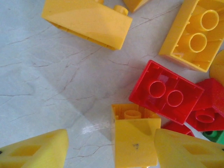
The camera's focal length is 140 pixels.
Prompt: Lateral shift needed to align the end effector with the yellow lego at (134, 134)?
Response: right by 1.7cm

